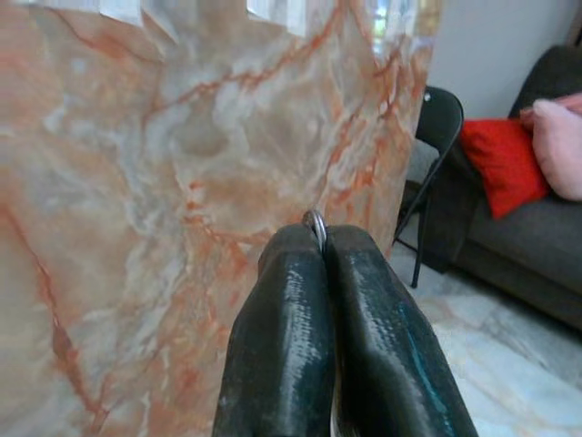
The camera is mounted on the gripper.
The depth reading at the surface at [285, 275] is 6.5 centimetres.
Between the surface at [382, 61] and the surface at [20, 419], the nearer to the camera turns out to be the surface at [20, 419].
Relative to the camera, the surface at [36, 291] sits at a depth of 30.0 centimetres.
